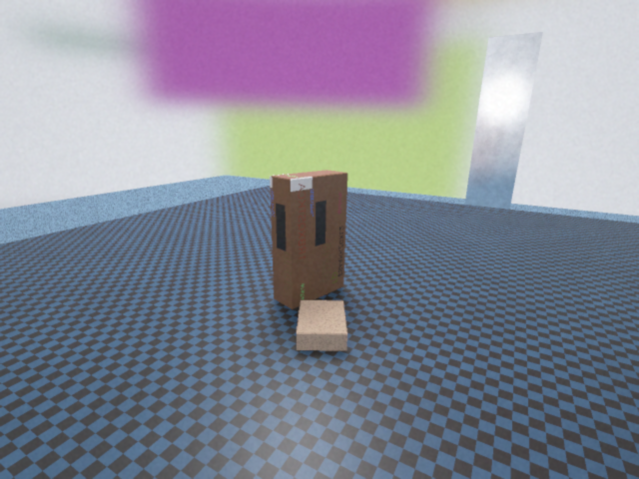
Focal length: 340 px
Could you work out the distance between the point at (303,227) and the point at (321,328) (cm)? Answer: 9
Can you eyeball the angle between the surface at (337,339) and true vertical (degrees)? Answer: 1
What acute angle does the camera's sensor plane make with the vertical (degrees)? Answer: 18
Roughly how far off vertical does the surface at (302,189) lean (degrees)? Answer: 0
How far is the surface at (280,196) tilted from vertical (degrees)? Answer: 0
